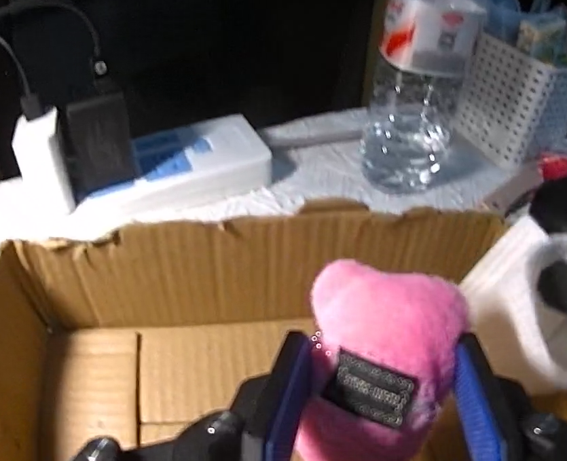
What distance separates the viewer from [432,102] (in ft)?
0.856

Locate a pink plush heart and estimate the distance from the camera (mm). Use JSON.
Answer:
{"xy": [388, 319], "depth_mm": 111}

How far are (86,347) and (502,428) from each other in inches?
7.95

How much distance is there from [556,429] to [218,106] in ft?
2.799

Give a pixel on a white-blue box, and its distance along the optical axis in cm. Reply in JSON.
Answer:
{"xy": [197, 163], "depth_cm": 29.0}

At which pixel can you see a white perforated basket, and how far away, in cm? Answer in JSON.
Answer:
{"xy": [523, 102], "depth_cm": 30.8}

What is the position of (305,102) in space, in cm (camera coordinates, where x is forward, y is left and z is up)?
(95.7, -4.4, 30.3)

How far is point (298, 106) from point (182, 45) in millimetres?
347

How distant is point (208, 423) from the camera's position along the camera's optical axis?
0.260ft

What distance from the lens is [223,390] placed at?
0.194m

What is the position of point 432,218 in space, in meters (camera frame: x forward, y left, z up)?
(0.194, -0.072, 0.006)

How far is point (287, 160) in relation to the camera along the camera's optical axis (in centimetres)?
34.2

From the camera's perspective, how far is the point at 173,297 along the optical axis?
8.00 inches

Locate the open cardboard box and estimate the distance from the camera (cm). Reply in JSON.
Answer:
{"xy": [123, 278], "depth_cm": 19.1}

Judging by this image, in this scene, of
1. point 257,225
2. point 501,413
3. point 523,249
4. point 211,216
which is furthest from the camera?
point 211,216

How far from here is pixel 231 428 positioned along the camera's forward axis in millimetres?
79

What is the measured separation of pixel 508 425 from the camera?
0.068 meters

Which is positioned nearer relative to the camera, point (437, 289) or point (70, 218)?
point (437, 289)

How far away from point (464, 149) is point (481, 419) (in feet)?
1.128

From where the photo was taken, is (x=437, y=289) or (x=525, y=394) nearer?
(x=525, y=394)

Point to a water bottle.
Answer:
(428,54)

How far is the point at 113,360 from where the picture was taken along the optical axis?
19.8 centimetres

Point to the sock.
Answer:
(544, 319)
